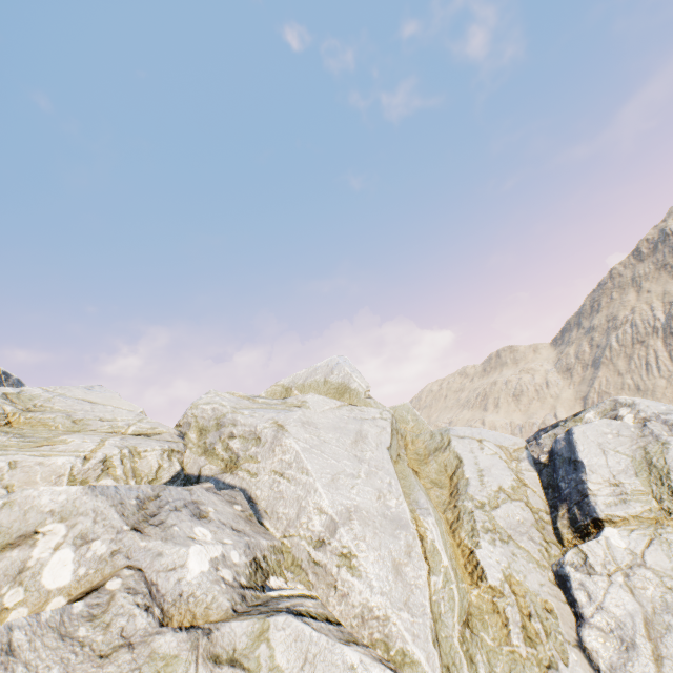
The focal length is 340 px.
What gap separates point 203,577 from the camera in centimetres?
598

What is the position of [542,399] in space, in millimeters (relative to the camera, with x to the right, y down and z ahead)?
(46851, 14259, 76688)

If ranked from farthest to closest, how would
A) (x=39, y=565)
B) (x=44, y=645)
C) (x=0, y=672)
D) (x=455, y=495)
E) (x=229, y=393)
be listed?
(x=229, y=393) → (x=455, y=495) → (x=39, y=565) → (x=44, y=645) → (x=0, y=672)

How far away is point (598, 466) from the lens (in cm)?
915

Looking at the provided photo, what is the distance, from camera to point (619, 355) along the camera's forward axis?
212 feet

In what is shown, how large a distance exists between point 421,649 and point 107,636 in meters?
4.91

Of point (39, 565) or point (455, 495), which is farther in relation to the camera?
point (455, 495)

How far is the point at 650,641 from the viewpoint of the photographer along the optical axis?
6188 millimetres

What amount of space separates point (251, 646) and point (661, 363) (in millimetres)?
73419

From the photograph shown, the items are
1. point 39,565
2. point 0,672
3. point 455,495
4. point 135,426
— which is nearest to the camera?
point 0,672

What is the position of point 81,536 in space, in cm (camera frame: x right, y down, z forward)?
(-467, 367, 616)

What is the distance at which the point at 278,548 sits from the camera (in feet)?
23.8

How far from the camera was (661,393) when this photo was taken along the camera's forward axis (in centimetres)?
5084

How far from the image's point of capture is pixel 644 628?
6.32m

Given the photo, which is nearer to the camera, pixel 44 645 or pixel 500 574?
pixel 44 645

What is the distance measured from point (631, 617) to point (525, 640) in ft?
6.81

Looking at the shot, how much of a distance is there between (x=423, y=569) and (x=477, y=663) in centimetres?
161

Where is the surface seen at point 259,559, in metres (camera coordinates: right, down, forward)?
(-1.57, 4.53, 6.83)

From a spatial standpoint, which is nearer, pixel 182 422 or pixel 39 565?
pixel 39 565

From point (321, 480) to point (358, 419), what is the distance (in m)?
3.31

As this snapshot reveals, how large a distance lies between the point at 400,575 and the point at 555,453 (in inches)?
293

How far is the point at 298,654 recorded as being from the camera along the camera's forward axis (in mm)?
5258

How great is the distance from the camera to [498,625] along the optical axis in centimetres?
682
